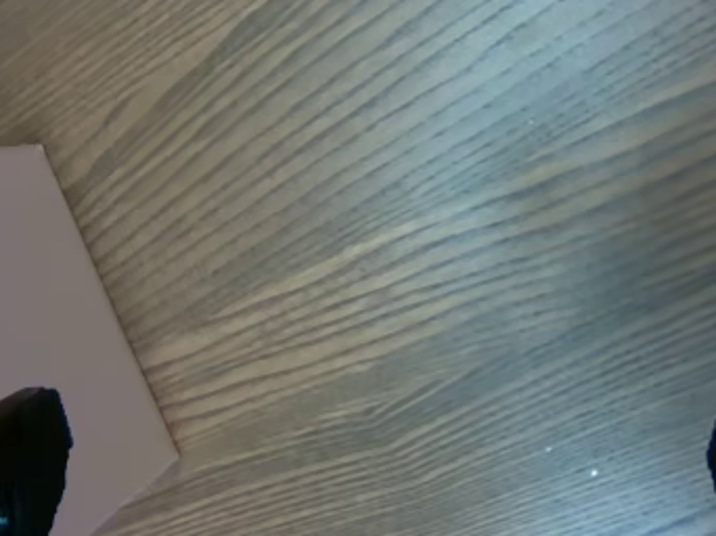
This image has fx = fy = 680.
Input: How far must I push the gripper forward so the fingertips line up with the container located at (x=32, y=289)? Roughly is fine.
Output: Approx. 20 centimeters.
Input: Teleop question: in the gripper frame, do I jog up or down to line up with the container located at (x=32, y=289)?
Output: Down.
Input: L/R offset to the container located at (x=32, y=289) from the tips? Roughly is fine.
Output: Left 17 centimeters.
